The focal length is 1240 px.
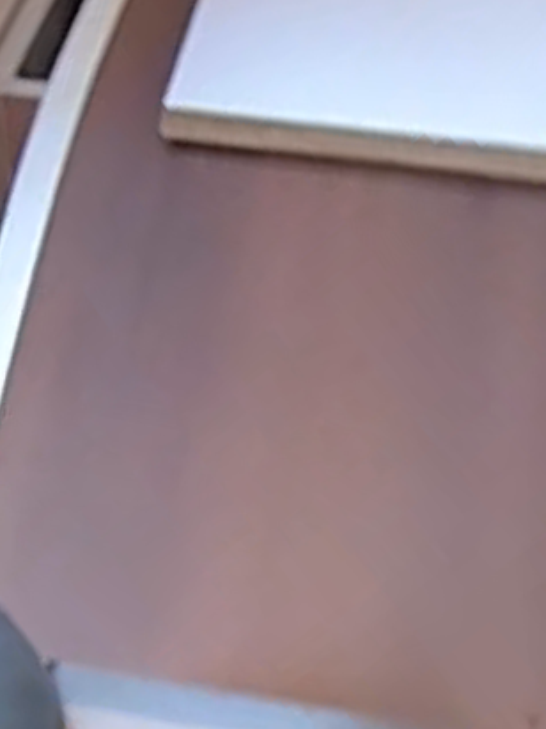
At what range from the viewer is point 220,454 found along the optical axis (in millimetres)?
756

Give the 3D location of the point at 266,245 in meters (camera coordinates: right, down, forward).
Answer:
(-0.004, -0.078, 0.818)

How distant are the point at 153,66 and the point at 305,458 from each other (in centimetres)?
33.6

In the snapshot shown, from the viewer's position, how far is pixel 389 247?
0.813 meters

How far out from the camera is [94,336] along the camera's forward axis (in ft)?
2.599

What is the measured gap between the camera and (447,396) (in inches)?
30.59

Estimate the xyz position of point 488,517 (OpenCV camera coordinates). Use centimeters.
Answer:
(13.0, 9.3, 77.1)

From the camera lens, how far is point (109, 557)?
0.740 meters

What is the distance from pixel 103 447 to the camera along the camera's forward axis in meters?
0.760

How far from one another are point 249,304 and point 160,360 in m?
0.067

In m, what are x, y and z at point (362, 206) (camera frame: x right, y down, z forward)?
(0.059, -0.105, 0.833)

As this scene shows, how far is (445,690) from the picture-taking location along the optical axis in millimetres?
753

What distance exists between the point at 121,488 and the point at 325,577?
0.440 ft

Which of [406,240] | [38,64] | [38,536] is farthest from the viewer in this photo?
[38,64]

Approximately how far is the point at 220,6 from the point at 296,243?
23.1cm

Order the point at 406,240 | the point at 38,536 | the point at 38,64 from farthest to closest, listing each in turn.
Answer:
the point at 38,64
the point at 406,240
the point at 38,536

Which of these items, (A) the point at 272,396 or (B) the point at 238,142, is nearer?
(A) the point at 272,396

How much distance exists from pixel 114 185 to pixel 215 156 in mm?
73

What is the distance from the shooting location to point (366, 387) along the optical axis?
0.771 metres

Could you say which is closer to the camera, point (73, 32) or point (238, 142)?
point (238, 142)

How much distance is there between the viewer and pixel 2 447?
2.521ft

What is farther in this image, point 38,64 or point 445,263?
point 38,64

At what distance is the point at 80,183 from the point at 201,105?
10.0 centimetres
